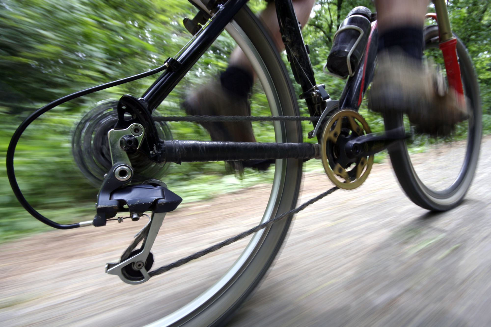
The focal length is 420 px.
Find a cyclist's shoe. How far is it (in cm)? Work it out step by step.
Position in the image: (416, 94)
Edge pixels: (377, 70), (461, 121)
Size in the image = √((461 - 377)² + (121 - 70)²) = 98 px
Physical size ≈ 23.1 cm
Distance from the camera = focal length · physical size / size in the image = 420 · 23.1 / 98 = 99.0 cm
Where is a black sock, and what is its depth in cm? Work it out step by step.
Position in the image: (403, 40)
Edge pixels: (378, 38), (423, 43)
Size in the image = √((423 - 378)² + (43 - 38)²) = 45 px
Physical size ≈ 10.4 cm
Distance from the camera = focal length · physical size / size in the image = 420 · 10.4 / 45 = 97.1 cm
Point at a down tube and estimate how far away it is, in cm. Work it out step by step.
Position in the image: (361, 74)
Edge pixels: (348, 107), (375, 20)
Size in the image = √((375 - 348)² + (107 - 20)²) = 91 px
Physical size ≈ 23.6 cm
Distance from the camera = focal length · physical size / size in the image = 420 · 23.6 / 91 = 108.9 cm
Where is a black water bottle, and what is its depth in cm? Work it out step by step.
Position in the image: (350, 42)
Edge pixels: (336, 74), (364, 7)
Size in the image = √((364 - 336)² + (74 - 7)²) = 73 px
Physical size ≈ 18.9 cm
Distance from the camera = focal length · physical size / size in the image = 420 · 18.9 / 73 = 108.7 cm
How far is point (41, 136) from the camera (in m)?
1.477
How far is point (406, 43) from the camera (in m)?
0.959
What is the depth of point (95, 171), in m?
0.765
